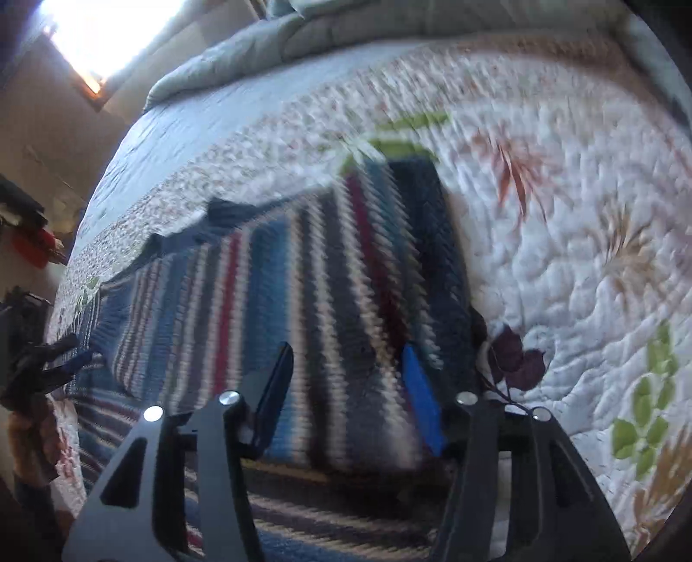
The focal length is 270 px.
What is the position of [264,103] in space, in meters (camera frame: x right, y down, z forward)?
(-0.143, -0.308, 0.360)

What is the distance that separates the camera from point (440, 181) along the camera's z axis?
165 millimetres

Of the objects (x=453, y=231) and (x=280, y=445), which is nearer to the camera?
(x=280, y=445)

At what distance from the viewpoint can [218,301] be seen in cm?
18.2

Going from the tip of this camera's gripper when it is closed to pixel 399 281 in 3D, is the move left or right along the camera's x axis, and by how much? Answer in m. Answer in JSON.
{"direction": "right", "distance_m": 0.024}

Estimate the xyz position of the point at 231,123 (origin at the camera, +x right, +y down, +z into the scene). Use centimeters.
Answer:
(-20.7, -28.5, 37.5)

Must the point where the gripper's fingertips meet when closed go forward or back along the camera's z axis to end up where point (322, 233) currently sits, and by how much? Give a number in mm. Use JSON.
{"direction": "forward", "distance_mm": 32}

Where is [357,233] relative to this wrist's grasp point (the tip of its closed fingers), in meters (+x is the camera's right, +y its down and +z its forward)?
(0.004, -0.065, 0.019)

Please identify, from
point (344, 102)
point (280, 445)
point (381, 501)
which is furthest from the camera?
point (344, 102)

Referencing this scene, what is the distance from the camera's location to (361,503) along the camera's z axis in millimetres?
94

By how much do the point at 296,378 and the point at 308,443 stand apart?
0.04 metres

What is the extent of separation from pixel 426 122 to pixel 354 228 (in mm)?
131

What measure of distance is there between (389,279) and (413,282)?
0.041ft

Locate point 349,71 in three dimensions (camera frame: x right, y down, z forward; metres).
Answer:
(0.002, -0.301, 0.288)

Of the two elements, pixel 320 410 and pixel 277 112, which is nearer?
pixel 320 410

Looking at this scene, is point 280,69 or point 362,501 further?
point 280,69

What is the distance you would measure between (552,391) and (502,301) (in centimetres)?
5.6

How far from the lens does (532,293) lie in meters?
0.12

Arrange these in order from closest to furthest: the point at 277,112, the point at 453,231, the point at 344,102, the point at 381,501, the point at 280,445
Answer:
the point at 381,501 → the point at 280,445 → the point at 453,231 → the point at 344,102 → the point at 277,112

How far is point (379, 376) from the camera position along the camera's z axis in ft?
0.39

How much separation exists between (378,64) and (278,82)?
0.23m

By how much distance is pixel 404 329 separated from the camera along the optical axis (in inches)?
4.83

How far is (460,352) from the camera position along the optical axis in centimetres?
11.3

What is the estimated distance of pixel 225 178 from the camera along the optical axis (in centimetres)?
28.0

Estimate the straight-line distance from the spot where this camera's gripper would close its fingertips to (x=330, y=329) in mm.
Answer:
18

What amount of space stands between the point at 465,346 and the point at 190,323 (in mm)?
196

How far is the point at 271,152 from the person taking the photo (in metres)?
0.26
